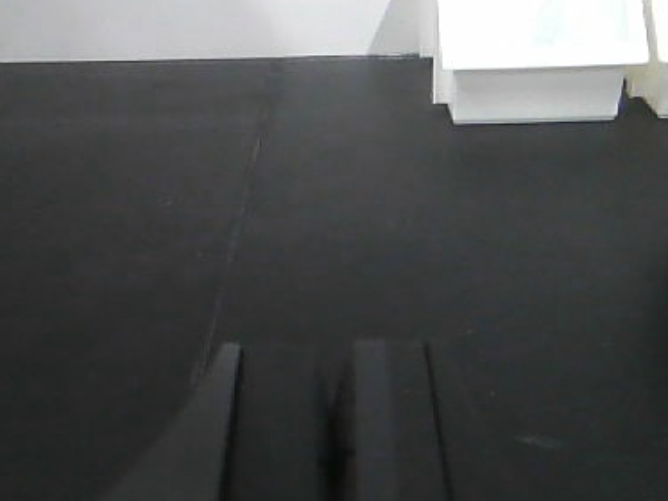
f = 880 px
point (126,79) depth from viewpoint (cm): 83.9
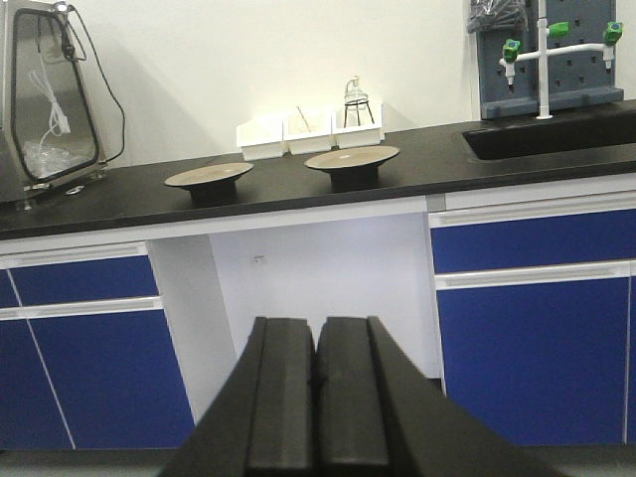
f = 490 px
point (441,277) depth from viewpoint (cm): 109.8
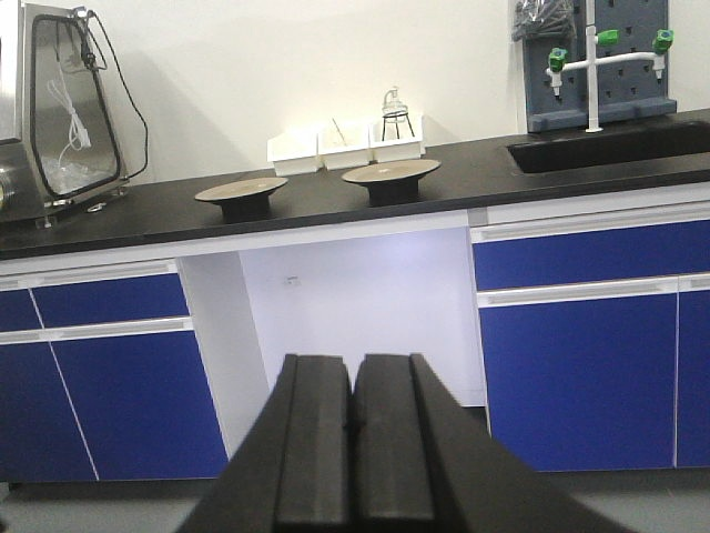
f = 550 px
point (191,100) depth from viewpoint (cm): 190.5
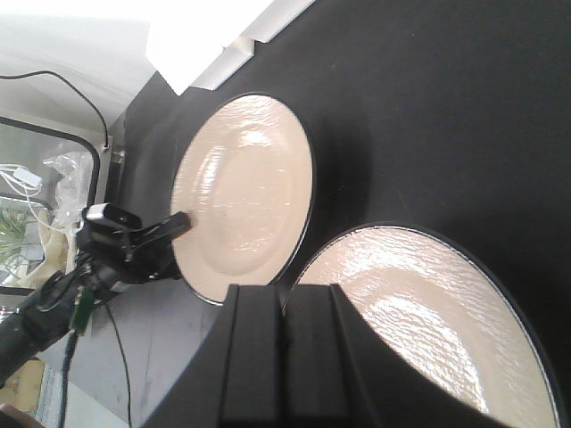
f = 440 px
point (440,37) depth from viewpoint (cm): 34.5
